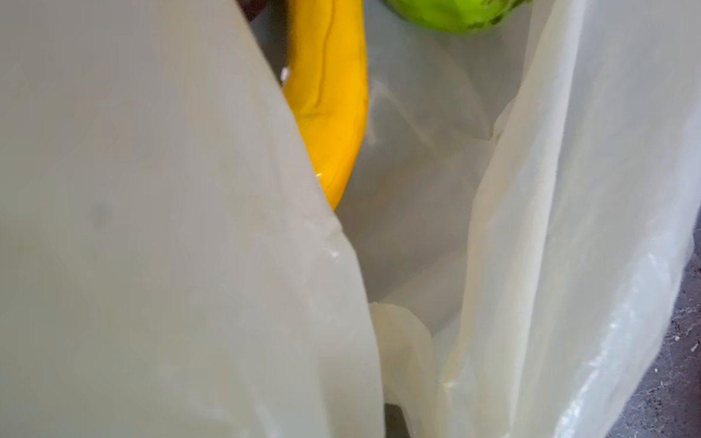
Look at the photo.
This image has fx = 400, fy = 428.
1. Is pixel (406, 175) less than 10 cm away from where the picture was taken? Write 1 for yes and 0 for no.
0
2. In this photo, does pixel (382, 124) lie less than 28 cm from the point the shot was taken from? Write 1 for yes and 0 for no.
1
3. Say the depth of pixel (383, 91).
About 15 cm.
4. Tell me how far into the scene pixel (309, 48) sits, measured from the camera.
About 12 cm.
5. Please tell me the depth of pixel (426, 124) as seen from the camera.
About 15 cm.
